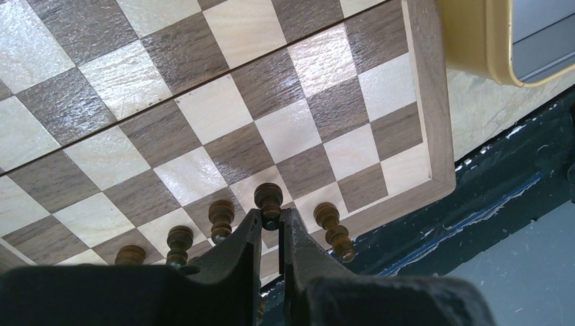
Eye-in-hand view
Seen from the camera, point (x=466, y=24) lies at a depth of 148 mm.
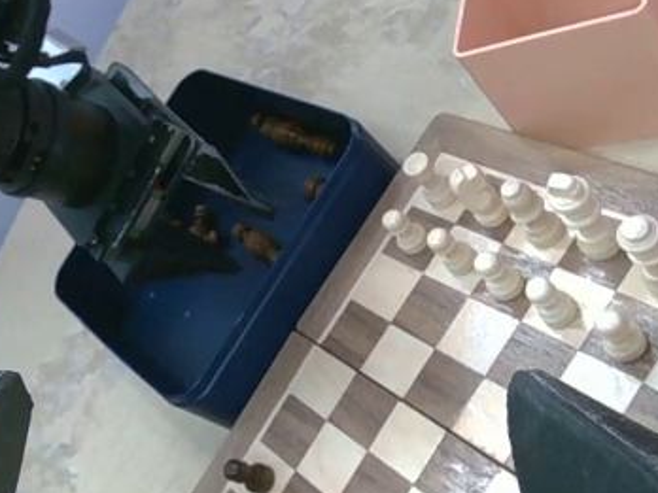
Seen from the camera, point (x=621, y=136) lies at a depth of 409 mm.
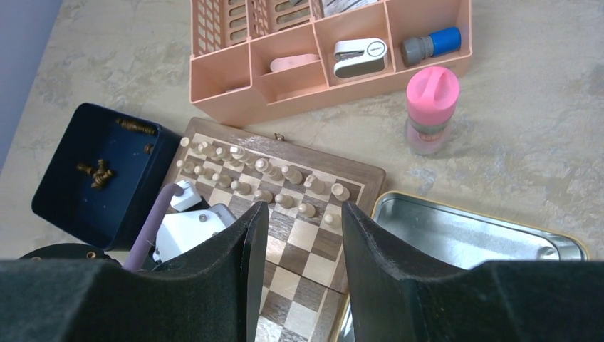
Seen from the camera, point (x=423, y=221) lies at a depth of 341 mm.
